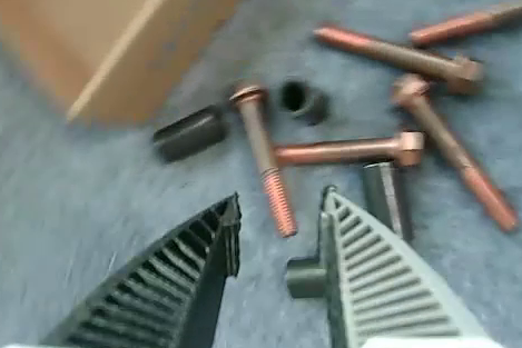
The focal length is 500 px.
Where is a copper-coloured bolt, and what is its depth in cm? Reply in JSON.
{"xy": [463, 75], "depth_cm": 20.4}
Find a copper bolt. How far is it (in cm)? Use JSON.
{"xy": [411, 87], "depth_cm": 21.1}
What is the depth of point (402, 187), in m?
0.21
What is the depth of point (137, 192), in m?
0.27
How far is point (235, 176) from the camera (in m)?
0.25
